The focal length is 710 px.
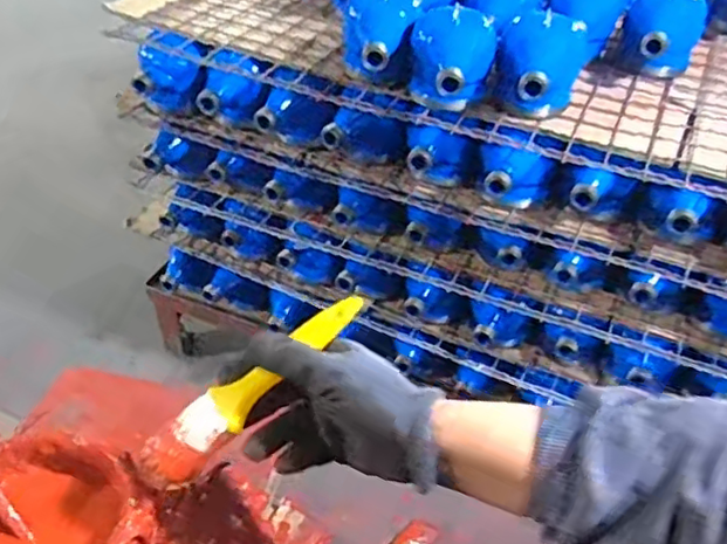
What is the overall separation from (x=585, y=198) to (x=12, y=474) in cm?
58.4

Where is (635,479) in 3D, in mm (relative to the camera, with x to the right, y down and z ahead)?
(150, 115, 389)

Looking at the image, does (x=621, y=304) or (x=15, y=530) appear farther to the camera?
(x=621, y=304)

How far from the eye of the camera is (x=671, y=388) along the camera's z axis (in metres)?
0.852

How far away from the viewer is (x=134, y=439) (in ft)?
2.171

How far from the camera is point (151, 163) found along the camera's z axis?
94.3 centimetres

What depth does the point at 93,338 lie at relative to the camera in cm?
123.9

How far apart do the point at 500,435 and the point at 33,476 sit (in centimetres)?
36.2

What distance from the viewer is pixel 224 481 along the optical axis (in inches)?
22.98

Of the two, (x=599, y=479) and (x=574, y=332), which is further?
(x=574, y=332)

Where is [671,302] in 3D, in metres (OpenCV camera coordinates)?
(0.354, 0.036, 0.822)

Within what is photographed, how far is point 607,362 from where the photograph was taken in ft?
2.855

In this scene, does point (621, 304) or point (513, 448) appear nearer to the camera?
point (513, 448)

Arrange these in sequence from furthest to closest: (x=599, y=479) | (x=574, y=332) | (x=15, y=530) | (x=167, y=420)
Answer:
(x=574, y=332) → (x=167, y=420) → (x=15, y=530) → (x=599, y=479)

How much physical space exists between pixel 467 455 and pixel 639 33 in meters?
0.688

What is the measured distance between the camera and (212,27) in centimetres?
90.2

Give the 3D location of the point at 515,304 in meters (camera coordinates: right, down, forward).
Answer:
(0.181, 0.040, 0.846)

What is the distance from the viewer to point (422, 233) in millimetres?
857

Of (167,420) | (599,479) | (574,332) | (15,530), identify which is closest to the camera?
(599,479)

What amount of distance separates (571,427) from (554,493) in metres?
0.040

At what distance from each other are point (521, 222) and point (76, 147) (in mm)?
1928

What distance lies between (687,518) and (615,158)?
0.445 meters

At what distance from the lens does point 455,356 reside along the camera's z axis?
935mm
